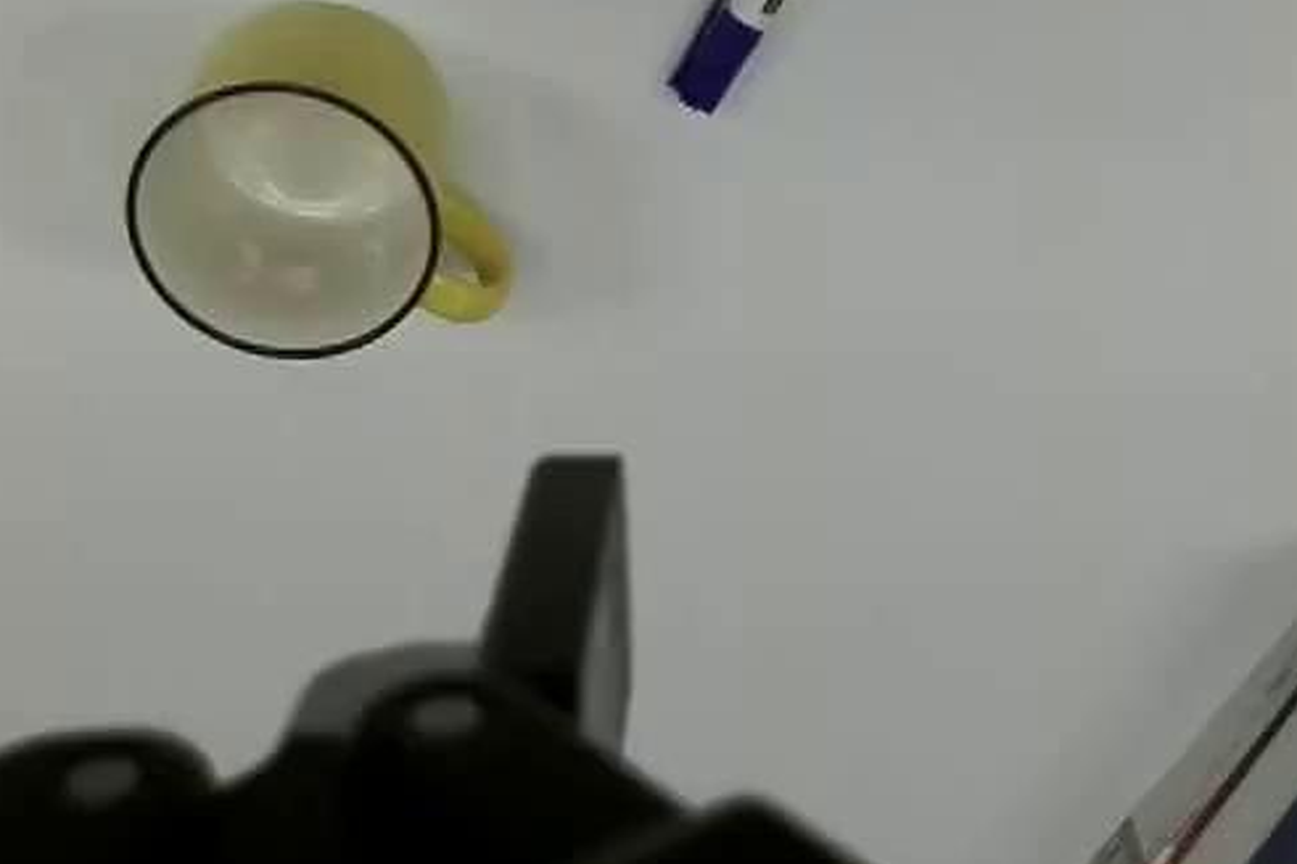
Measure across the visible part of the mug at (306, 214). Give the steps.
Real span ~ 11.1 cm
Endpoints: (232, 27), (358, 346)
Span in the image = sqrt((358 - 232)**2 + (346 - 27)**2) = 343 px
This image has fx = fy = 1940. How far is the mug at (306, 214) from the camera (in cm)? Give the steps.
Distance from the camera = focal length * real span / span in the image = 1940 * 11.1 / 343 = 62.8 cm
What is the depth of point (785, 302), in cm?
73.1
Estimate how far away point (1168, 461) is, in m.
0.783
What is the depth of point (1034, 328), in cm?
74.7
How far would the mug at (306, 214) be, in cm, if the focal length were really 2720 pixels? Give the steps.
Distance from the camera = focal length * real span / span in the image = 2720 * 11.1 / 343 = 88.0 cm
